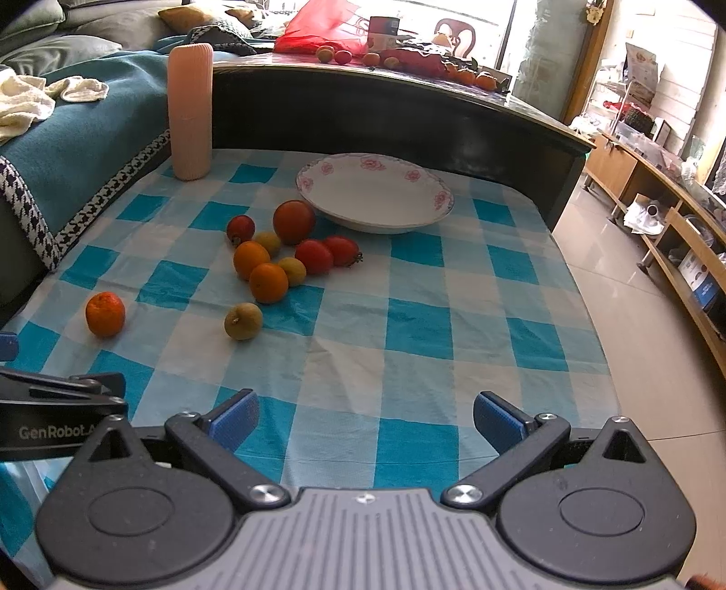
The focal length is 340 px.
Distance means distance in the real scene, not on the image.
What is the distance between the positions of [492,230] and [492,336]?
0.586 feet

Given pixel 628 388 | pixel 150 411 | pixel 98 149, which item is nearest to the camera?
pixel 150 411

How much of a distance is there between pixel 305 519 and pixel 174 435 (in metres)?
0.046

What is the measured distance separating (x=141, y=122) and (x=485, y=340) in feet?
1.632

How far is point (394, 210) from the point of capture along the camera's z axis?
38.0 cm

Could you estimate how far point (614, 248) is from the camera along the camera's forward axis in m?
1.138

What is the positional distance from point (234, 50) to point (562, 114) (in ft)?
8.981

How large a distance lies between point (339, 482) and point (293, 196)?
327 mm

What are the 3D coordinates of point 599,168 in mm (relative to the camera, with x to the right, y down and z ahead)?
(1278, -800, 1386)

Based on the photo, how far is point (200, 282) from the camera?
10.84 inches

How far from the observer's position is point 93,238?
11.25 inches

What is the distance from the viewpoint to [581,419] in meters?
0.228

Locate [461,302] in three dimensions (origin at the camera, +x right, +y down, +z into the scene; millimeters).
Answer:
(90, -12, 303)

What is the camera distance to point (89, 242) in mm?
280

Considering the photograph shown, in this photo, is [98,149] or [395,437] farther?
[98,149]

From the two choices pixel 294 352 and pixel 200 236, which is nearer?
pixel 294 352

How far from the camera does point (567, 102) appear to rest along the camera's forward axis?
204.5 cm

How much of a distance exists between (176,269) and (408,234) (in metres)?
0.244

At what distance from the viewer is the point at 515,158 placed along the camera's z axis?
1.438ft

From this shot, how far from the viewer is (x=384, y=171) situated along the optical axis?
42.7cm

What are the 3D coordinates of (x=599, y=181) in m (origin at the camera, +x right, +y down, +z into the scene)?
(1.259, -0.717, 1.389)

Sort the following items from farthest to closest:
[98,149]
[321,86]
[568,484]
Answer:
[321,86]
[98,149]
[568,484]

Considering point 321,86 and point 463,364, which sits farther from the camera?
point 321,86
